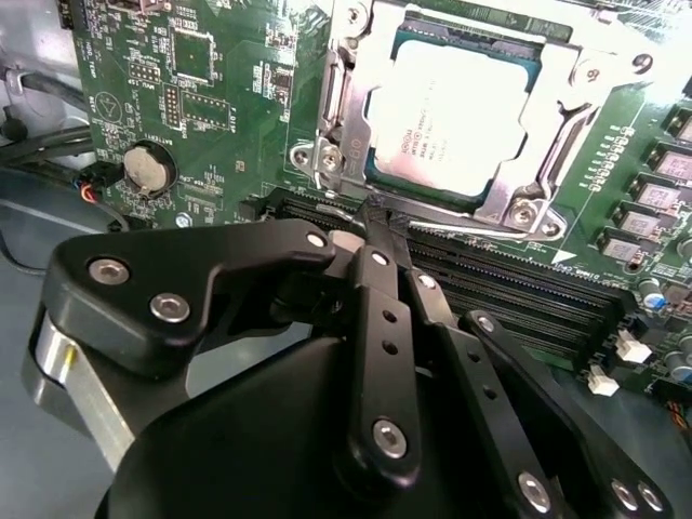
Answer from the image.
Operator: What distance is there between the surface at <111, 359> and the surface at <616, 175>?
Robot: roughly 14.7 centimetres
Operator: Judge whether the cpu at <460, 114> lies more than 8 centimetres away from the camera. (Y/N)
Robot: Y
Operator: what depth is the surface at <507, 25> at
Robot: roughly 11.9 centimetres
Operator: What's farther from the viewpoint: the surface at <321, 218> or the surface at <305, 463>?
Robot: the surface at <321, 218>
